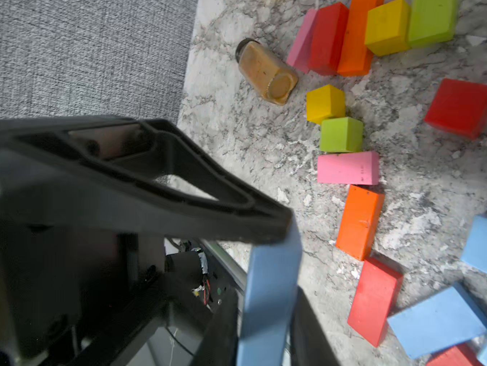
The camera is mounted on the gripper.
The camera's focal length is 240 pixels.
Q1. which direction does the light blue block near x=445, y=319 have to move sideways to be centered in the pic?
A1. left

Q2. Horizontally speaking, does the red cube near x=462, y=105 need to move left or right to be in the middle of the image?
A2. left

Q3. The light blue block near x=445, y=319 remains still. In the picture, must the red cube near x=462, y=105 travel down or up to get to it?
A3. down

